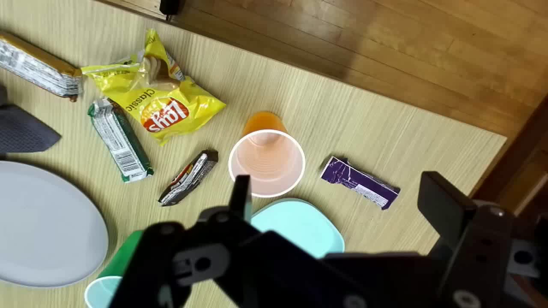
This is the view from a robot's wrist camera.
- depth to the surface at (68, 193): 51 centimetres
- the surface at (264, 33) depth (from camera): 108 centimetres
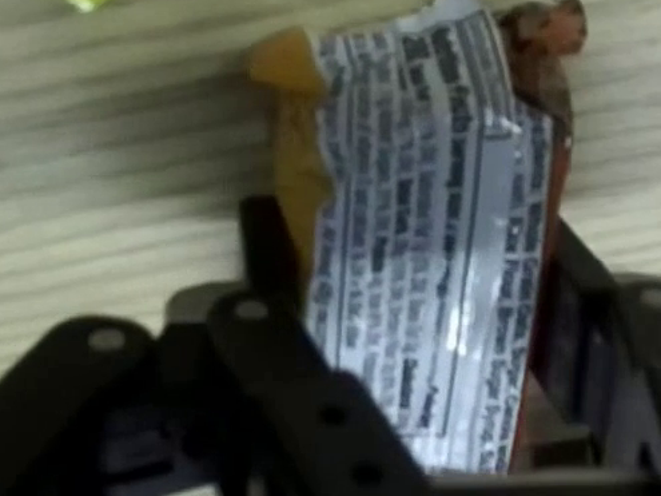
- depth to the surface at (469, 94): 13 centimetres
- the surface at (435, 23) depth (from camera): 14 centimetres
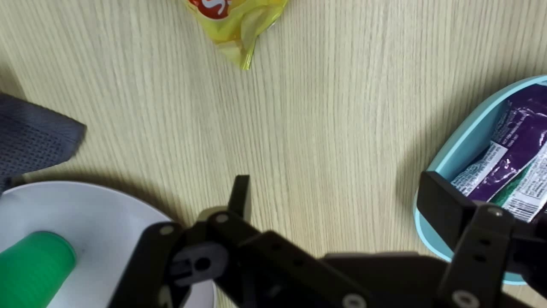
- depth to the surface at (170, 164): 29 centimetres
- the surface at (527, 156) depth (from camera): 24 centimetres
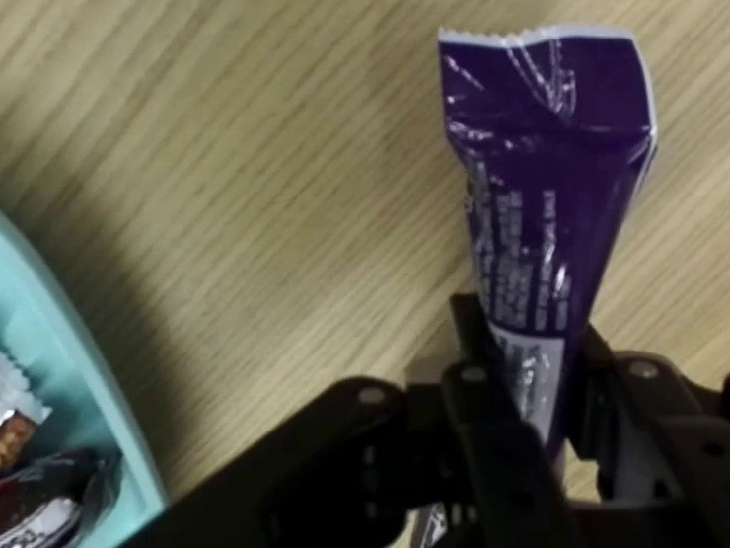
- depth to the surface at (119, 401): 17 centimetres
- the surface at (378, 343) depth (from camera): 19 centimetres
